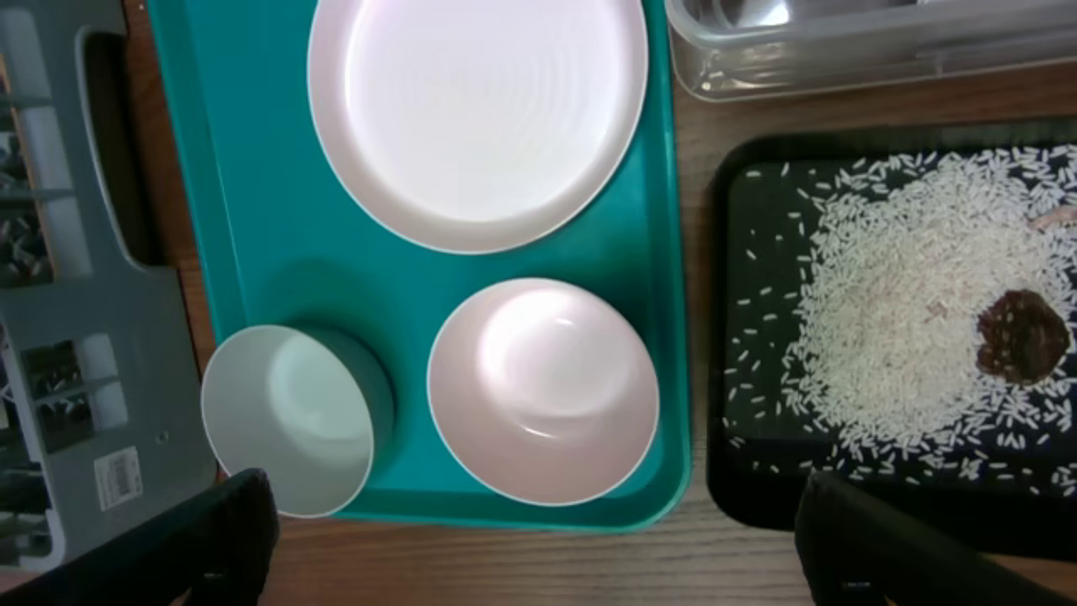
Width of the bowl @ (x=541, y=372) please. (in cm) Round it. Use a full sentence.
The width of the bowl @ (x=541, y=372) is 12 centimetres.
Of the brown morsel @ (x=1022, y=327) and the plate @ (x=477, y=93), which lies nearer to the camera? Use a full sentence.
Of the brown morsel @ (x=1022, y=327) and the plate @ (x=477, y=93), the one in front from the camera's view is the brown morsel.
From the camera, how far is the bowl @ (x=541, y=372) (cm)? Round it. Use a full sentence.
The bowl @ (x=541, y=372) sits 31 centimetres from the camera.
